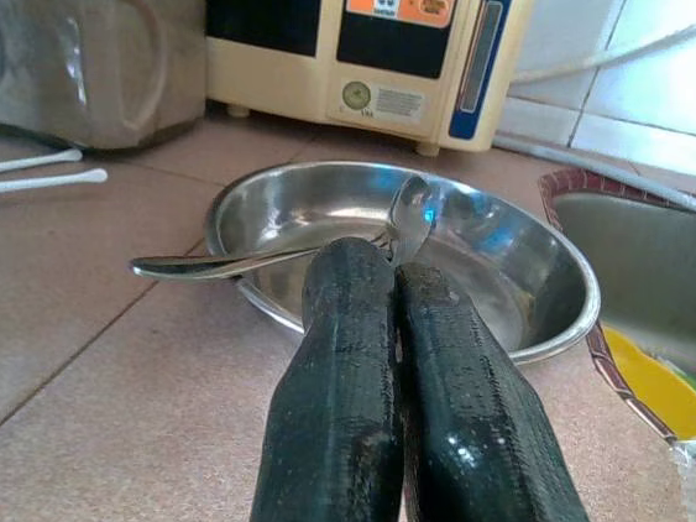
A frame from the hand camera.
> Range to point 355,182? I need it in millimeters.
approx. 268 millimeters
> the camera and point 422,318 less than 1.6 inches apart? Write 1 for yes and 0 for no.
0
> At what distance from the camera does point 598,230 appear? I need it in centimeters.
approx. 43.4 centimeters
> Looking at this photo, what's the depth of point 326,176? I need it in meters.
approx. 0.262 meters
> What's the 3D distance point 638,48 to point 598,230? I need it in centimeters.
approx. 17.4 centimeters
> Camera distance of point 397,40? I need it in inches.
approx. 12.7 inches
